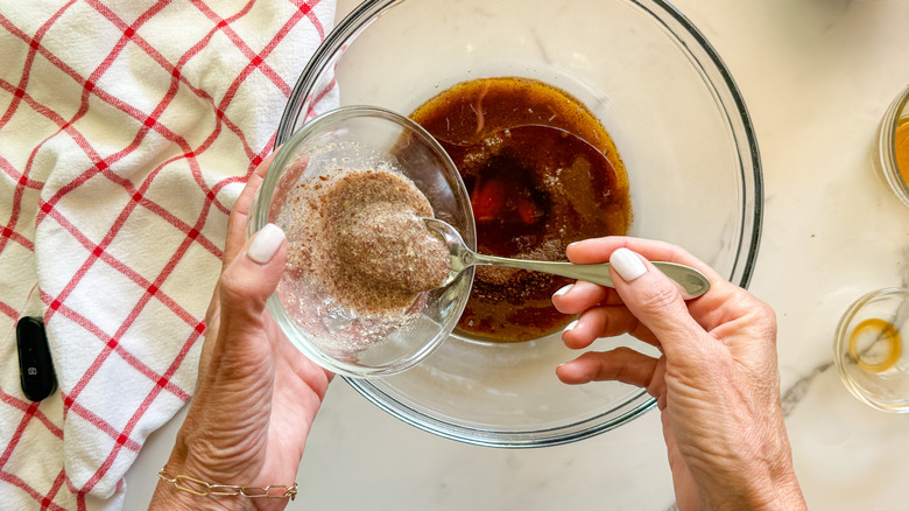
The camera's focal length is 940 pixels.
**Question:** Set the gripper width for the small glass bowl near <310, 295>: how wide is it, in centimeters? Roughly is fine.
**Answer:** 13 cm

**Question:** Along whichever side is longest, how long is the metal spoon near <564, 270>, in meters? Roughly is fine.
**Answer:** 0.13 m

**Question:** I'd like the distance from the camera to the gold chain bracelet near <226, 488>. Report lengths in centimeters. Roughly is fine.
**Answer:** 42 cm

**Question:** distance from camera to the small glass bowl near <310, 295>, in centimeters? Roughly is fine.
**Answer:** 43 cm

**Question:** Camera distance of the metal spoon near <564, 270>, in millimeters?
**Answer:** 444 mm

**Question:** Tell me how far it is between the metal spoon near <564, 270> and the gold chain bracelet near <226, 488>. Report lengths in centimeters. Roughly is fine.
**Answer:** 18 cm

